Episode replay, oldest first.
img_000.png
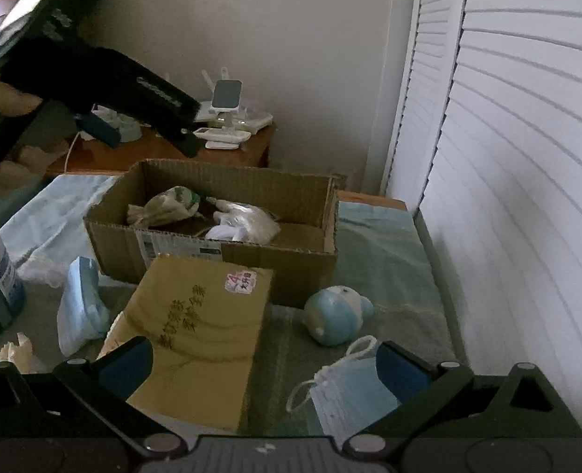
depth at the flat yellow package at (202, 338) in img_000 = 19.6 centimetres
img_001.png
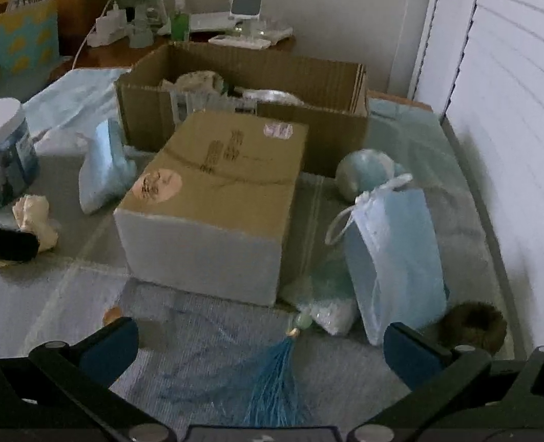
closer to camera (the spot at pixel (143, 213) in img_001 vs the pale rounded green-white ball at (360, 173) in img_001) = the spot at pixel (143, 213) in img_001
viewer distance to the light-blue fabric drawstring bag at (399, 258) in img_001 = 19.5 centimetres
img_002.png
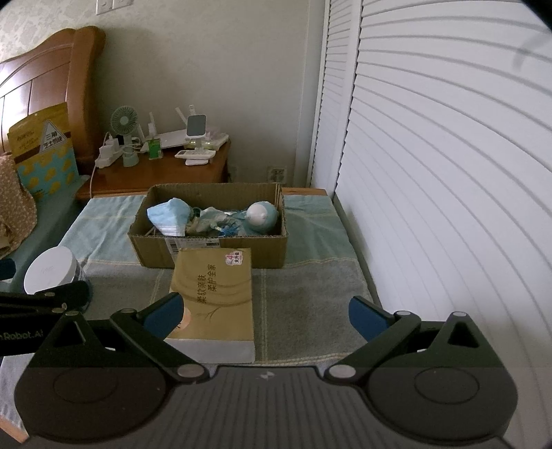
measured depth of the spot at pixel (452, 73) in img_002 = 16.3 centimetres
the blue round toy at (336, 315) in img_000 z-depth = 24.9 centimetres
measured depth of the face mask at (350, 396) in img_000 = 16.9 centimetres
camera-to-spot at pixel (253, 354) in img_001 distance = 20.1 centimetres
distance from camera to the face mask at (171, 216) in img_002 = 31.8 centimetres
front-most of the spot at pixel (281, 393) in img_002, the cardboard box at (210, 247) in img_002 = the spot at pixel (281, 393) in img_002
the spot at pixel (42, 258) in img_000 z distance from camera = 32.4 centimetres
